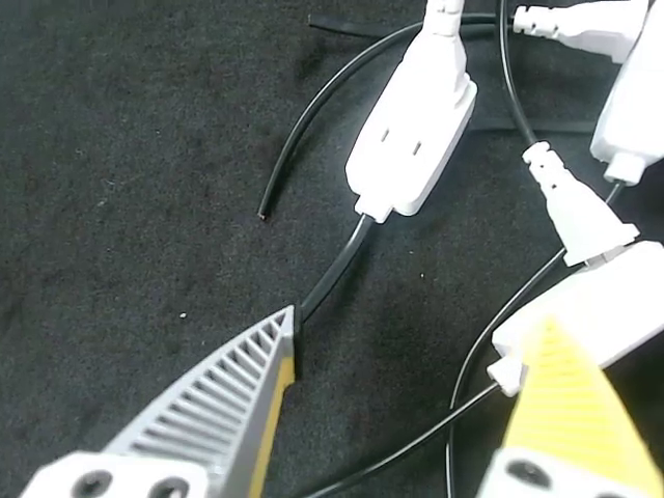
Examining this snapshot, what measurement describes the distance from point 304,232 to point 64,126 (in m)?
0.125

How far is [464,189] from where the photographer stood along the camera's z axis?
174 millimetres

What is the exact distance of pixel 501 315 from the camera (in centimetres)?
16.0

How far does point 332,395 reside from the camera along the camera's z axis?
0.163m

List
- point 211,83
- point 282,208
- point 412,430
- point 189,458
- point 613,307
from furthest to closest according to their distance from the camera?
point 211,83 > point 282,208 > point 412,430 > point 613,307 > point 189,458

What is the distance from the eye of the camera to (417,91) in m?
0.159

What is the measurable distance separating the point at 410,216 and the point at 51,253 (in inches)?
5.83

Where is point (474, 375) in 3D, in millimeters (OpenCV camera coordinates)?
(51, 44, 157)

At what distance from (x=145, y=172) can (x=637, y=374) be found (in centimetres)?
19.5

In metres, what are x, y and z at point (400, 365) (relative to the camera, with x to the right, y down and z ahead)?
(0.027, 0.042, 0.162)

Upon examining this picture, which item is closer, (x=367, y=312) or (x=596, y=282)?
(x=596, y=282)

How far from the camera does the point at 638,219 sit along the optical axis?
16.0cm

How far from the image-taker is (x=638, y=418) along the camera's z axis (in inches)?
5.71

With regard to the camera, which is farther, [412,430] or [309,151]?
[309,151]

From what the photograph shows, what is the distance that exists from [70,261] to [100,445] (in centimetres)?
7.3

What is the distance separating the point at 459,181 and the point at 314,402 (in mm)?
95

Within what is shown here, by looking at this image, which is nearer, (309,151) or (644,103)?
(644,103)

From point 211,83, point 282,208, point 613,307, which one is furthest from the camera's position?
point 211,83

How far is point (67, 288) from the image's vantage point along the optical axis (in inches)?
7.56

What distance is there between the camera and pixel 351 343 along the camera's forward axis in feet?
0.546

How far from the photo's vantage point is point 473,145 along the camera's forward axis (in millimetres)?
178

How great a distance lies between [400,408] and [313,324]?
0.134ft

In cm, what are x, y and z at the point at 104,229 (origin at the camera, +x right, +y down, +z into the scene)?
(-9.0, -0.6, 19.6)
